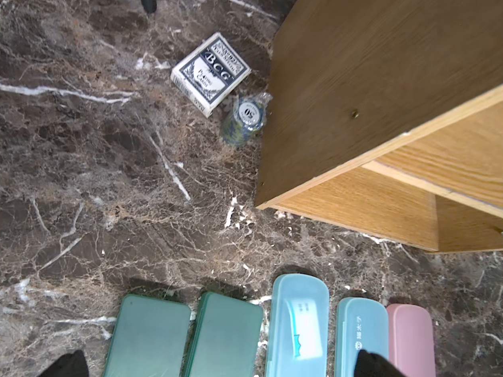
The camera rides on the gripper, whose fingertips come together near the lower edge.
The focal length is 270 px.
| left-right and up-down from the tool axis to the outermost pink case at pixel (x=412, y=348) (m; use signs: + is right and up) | (+0.253, -0.229) |
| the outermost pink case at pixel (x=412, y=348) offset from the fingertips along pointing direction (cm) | 18.6 |
